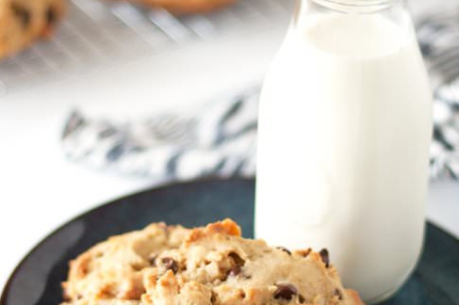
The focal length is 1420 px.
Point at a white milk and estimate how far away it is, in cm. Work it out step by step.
Location: (346, 149)
Opposite edges: (340, 16), (366, 298)
Size in the image = √((366 - 340)² + (298 - 16)²) = 283 px
Physical size ≈ 10.5 cm
Depth = focal length × physical size / size in the image = 1420 × 10.5 / 283 = 52.7 cm
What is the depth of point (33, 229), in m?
0.633
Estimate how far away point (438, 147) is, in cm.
63.4
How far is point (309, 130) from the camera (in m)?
0.521
